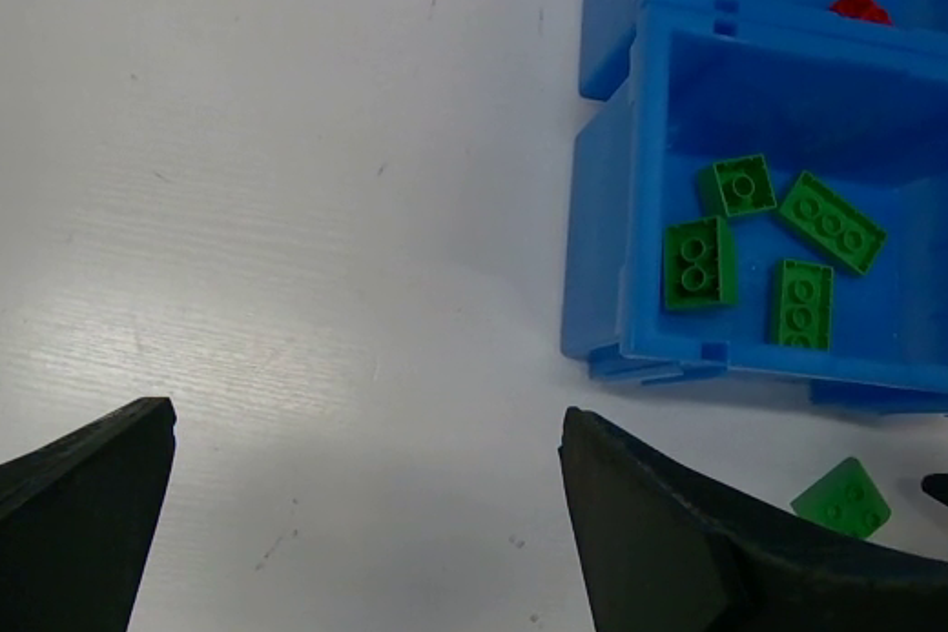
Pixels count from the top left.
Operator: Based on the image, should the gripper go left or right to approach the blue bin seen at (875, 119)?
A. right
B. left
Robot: A.
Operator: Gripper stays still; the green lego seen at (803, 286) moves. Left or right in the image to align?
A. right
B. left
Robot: B.
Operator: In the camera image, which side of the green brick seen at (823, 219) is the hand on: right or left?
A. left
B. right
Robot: A.
